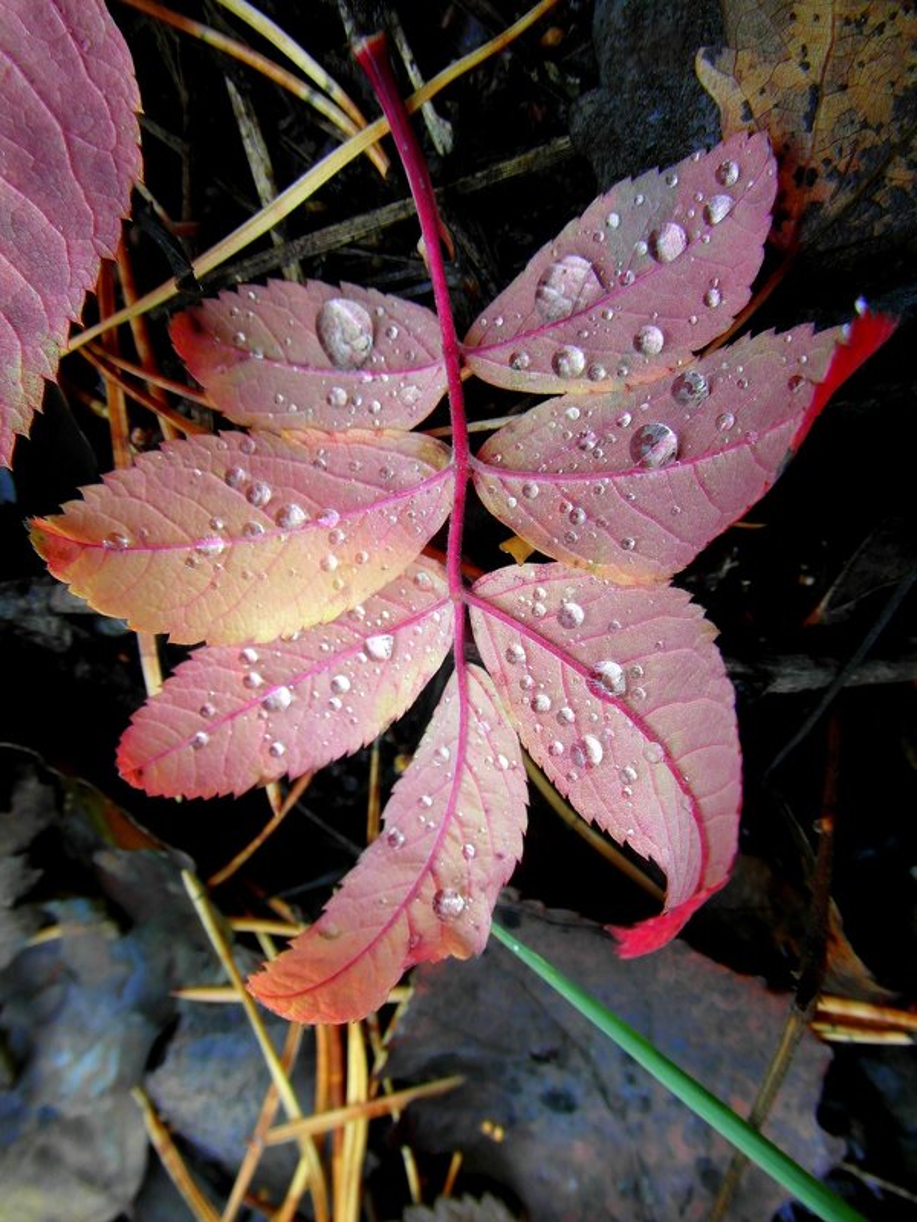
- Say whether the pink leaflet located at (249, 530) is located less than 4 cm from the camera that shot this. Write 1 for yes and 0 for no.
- 0
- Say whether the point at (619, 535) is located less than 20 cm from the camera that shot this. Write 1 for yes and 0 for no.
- 1
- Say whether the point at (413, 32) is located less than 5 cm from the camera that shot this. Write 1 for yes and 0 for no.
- 0
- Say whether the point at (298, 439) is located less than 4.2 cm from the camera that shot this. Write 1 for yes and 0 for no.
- 0
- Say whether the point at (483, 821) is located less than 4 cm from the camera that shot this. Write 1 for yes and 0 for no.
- 0
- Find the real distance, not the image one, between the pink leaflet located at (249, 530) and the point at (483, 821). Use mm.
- Approx. 38 mm
